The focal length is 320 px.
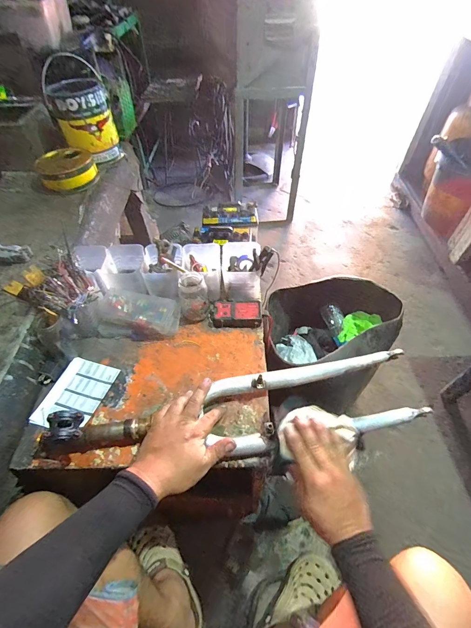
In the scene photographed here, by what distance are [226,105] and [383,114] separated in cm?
119.8

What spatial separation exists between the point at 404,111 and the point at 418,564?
245.5 cm

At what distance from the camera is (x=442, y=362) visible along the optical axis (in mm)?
1184

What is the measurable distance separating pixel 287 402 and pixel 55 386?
44.6 centimetres

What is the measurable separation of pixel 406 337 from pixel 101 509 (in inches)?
49.02

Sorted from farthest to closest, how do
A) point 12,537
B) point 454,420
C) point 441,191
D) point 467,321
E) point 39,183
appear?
1. point 441,191
2. point 467,321
3. point 454,420
4. point 39,183
5. point 12,537

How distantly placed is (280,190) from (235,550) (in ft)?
5.88

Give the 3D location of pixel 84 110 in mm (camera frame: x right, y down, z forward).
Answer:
(-445, -600, 934)

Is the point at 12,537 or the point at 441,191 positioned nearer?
the point at 12,537

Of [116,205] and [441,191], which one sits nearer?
[116,205]

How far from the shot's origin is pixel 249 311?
70.1 cm

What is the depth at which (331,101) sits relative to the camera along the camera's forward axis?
2110 mm

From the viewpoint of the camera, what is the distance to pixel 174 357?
0.65m

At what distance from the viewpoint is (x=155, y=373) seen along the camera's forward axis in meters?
0.64

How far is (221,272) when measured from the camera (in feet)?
2.48

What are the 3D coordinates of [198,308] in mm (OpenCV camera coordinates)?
(-78, -11, 677)

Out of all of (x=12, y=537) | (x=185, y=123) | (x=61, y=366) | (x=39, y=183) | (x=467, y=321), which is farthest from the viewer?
(x=185, y=123)

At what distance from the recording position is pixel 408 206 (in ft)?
5.87

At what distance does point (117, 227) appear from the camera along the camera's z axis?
102.1cm

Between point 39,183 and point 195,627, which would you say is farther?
point 39,183

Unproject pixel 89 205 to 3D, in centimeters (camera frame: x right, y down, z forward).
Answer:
(-42.0, -31.3, 90.9)

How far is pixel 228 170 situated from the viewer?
6.071 feet

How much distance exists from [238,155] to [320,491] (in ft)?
4.74
